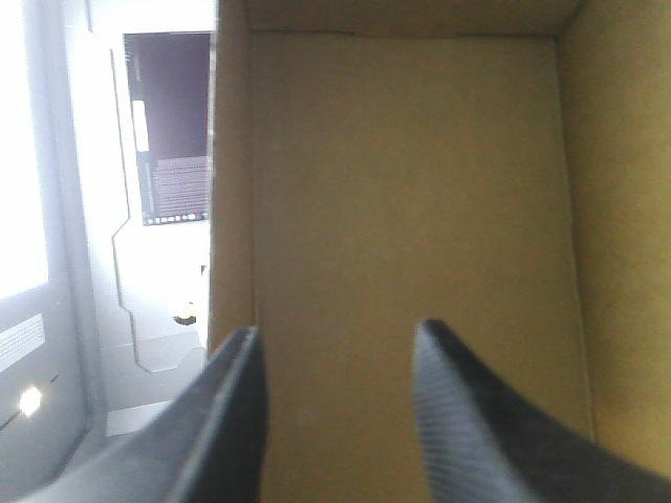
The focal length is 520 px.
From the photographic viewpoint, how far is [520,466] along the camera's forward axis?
0.211 ft

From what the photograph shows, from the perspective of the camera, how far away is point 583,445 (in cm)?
6.9

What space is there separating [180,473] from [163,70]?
3.818 m

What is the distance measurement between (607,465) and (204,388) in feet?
0.199

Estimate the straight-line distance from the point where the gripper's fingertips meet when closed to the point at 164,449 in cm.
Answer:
5.4

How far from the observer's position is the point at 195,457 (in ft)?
0.228

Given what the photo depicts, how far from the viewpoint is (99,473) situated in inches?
2.61

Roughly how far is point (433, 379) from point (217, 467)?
1.65 inches

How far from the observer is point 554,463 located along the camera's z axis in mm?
65

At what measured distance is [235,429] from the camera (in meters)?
0.091

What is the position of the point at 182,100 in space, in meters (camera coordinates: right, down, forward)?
(-1.043, -0.883, 3.651)

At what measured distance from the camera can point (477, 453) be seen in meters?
0.073

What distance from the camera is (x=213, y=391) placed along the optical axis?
8.8 centimetres

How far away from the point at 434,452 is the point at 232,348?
44 mm

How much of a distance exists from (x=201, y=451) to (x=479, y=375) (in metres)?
0.048

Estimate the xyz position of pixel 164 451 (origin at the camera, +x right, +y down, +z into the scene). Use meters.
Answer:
(-0.023, 0.031, 0.071)

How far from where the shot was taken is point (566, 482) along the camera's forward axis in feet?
0.197

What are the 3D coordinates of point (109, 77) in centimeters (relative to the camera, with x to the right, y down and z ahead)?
(-146.5, -98.3, 345.0)

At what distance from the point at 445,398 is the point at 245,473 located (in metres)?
0.040
